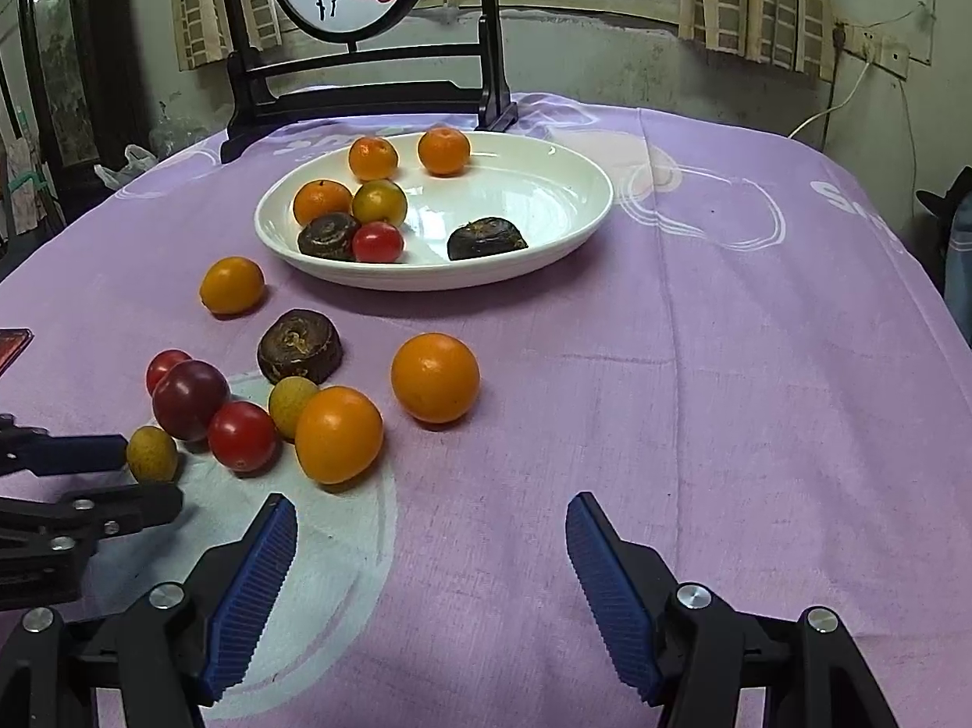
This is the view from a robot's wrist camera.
Q1. Set the gripper width for the orange citrus fruit at (x=436, y=378): how wide is it? A rough figure will do. Reply in plain English.
A1. Close to 4 centimetres.

Q2. Guess how far the orange citrus fruit at (x=436, y=378) is from the lens. A rough figure will do. Reply in plain English.
A2. About 19 centimetres.

Q3. The purple cloth is how far from the camera? A rough figure will do. Reply in plain English.
A3. That's 21 centimetres.

Q4. What is the true 3D distance from the orange citrus fruit at (x=436, y=378) to the wide round white ceramic plate at (x=528, y=182)? A rough figure will do. Reply in plain English.
A4. About 25 centimetres.

Q5. Tell me: the small glossy red tomato at (x=241, y=428) or the wide round white ceramic plate, which is nearer the camera? Reply in plain English.
A5. That would be the small glossy red tomato.

